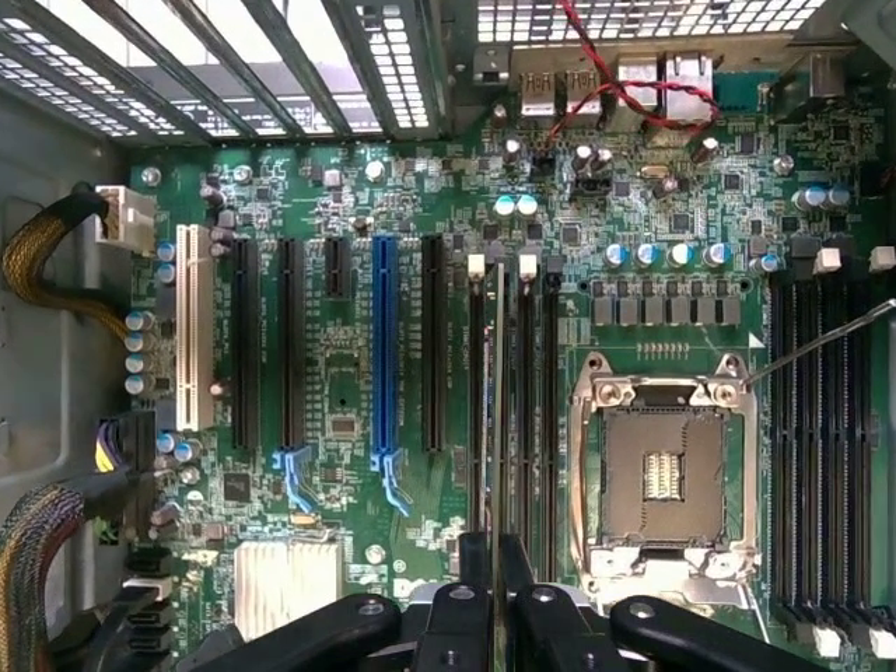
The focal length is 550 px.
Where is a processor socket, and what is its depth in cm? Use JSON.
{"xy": [665, 475], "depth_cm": 22.9}
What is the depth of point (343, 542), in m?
0.240
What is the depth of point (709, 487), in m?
0.228
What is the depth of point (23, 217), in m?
0.198
